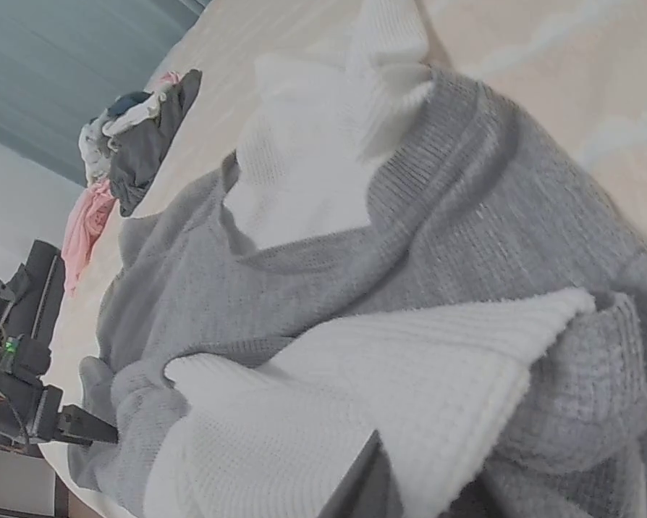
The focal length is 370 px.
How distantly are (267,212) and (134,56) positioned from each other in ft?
6.133

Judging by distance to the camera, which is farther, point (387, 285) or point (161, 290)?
point (161, 290)

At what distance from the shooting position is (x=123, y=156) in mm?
610

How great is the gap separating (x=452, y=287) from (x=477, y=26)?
0.155 metres

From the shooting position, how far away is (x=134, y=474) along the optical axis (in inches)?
9.84

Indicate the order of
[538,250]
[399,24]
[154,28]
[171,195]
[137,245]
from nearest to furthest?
[538,250] → [399,24] → [137,245] → [171,195] → [154,28]

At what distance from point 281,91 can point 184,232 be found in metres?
0.172

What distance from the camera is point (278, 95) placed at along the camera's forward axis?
0.862 ft

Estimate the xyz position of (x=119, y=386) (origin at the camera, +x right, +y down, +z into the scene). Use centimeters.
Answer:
(-17.7, 10.8, 30.5)

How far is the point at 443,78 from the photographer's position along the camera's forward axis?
14.4 cm

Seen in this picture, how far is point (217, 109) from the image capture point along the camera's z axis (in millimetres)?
480

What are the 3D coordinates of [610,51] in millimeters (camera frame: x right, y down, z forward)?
(119, -89, 113)

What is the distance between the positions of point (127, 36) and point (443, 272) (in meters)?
1.980

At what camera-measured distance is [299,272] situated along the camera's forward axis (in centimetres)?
22.2

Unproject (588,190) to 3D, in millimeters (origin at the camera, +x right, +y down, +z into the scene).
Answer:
(93, -24, 110)

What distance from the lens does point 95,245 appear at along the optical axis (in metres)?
0.825

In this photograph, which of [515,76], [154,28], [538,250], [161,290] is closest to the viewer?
[538,250]

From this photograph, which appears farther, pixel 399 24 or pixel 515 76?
pixel 399 24

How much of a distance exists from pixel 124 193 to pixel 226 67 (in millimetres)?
268

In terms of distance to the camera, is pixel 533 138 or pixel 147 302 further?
pixel 147 302

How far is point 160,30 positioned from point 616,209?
76.14 inches

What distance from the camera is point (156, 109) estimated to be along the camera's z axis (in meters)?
0.630

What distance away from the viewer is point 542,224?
0.123m
